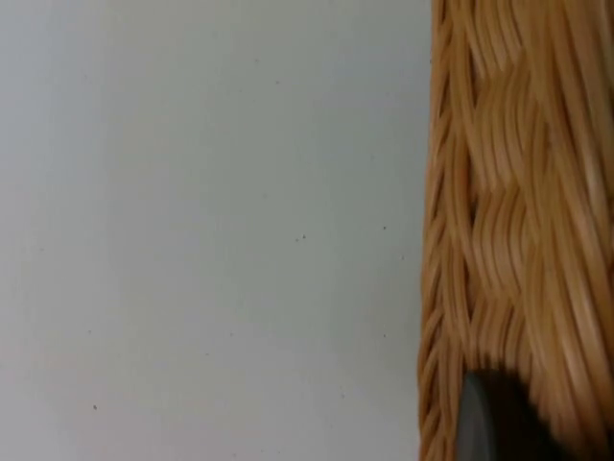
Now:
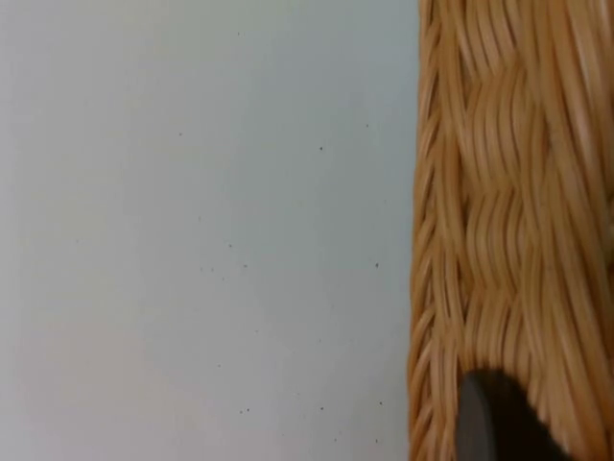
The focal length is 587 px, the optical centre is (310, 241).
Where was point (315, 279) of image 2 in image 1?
[358, 81]
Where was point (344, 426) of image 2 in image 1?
[412, 238]
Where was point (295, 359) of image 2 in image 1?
[349, 174]
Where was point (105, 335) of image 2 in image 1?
[138, 172]
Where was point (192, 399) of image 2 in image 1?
[244, 227]
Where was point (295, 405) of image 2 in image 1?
[355, 222]
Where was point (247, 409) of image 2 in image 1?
[305, 232]
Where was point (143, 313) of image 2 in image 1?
[173, 144]
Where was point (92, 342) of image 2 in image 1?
[126, 180]
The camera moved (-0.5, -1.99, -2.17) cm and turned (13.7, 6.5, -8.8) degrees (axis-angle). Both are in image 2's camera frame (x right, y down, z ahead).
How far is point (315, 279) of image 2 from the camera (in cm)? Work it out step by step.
In image 1: (358, 81)
Lens distortion: small
Without the rotation = (358, 81) rotated by (-13.7, -6.5, 8.8) degrees = (303, 229)
Shift in y = 229 - 279 = -50 px
Pixels from centre = 229 - 241 = -12 px
Depth = (focal length * move down - pixels from centre * move ahead) / shift = (587 * (-1.99) - (-12) * (-2.17)) / (-50) = (-1168.13 - 26.04) / (-50) = -1194.17 / (-50) = 23.9 cm
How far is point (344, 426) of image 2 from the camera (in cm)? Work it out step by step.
In image 1: (412, 238)
Lens distortion: small
Without the rotation = (412, 238) rotated by (-13.7, -6.5, 8.8) degrees = (335, 391)
Shift in y = 391 - 426 = -35 px
Pixels from centre = 391 - 241 = 150 px
Depth = (focal length * move down - pixels from centre * move ahead) / shift = (587 * (-1.99) - 150 * (-2.17)) / (-35) = (-1168.13 - (-325.5)) / (-35) = -842.63 / (-35) = 24.1 cm
